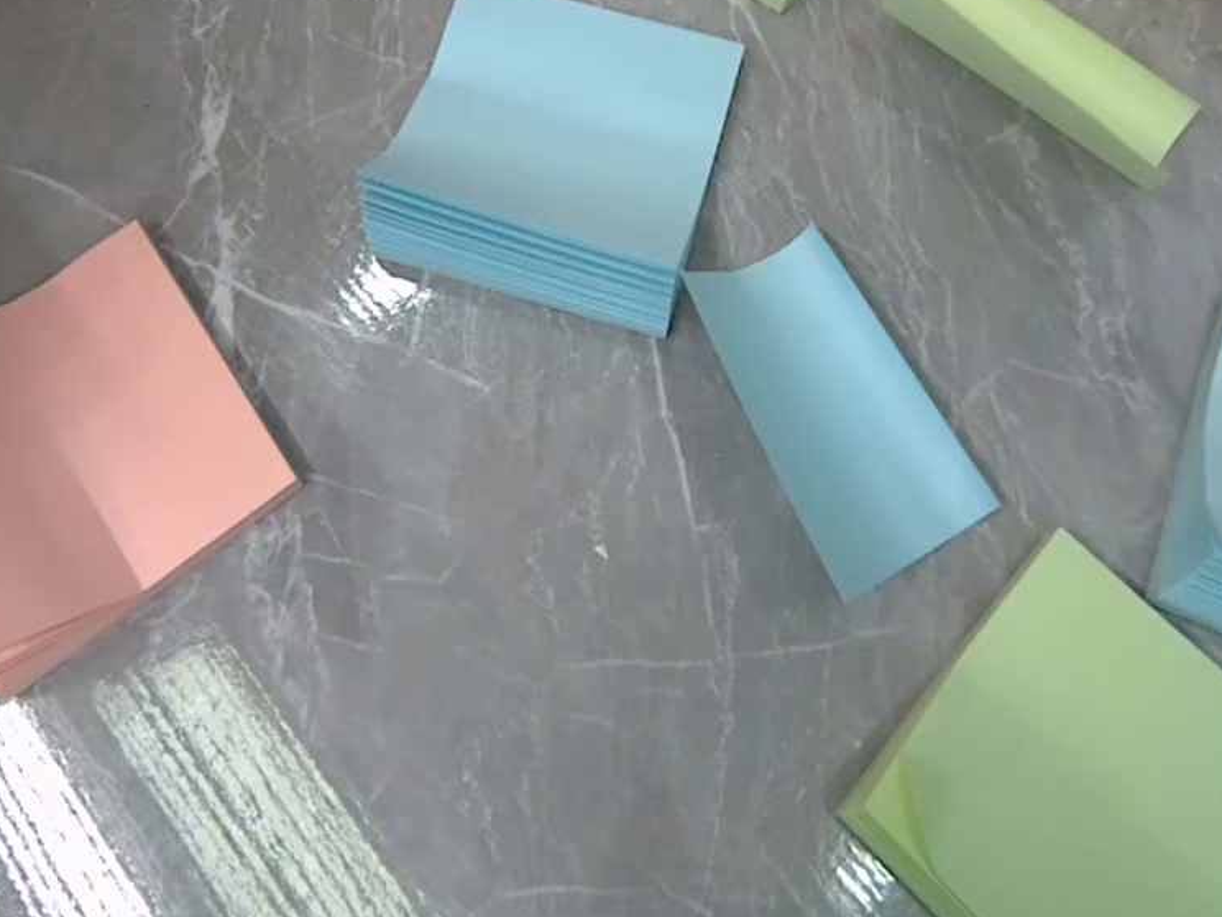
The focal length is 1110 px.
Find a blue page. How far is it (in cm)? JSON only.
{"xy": [871, 460], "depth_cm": 25.5}
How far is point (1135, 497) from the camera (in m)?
0.256
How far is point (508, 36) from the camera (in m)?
0.290
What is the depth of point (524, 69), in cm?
28.7
